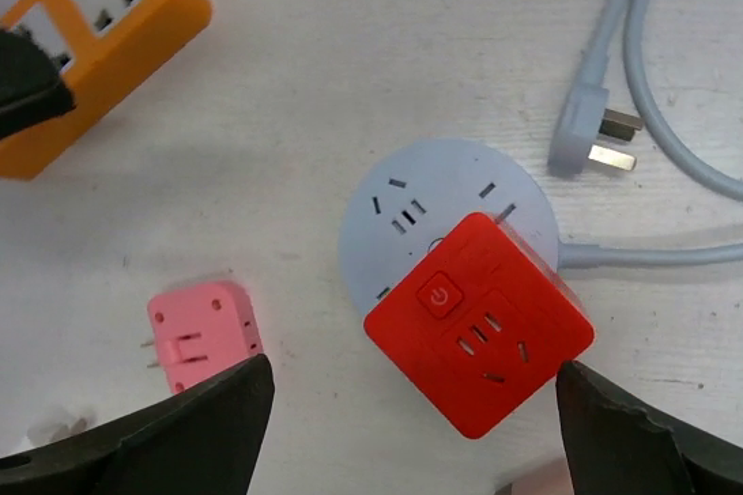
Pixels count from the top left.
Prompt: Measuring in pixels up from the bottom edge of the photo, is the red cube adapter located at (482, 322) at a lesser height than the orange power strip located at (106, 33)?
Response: yes

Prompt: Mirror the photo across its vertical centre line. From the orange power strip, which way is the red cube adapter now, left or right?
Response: left

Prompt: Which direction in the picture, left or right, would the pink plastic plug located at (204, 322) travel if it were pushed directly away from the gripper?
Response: left

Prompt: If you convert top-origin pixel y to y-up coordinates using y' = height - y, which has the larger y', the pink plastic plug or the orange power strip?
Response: the orange power strip

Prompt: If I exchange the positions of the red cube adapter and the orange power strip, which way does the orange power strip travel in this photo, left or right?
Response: right

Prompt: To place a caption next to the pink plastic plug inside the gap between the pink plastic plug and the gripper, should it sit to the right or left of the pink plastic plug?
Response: right

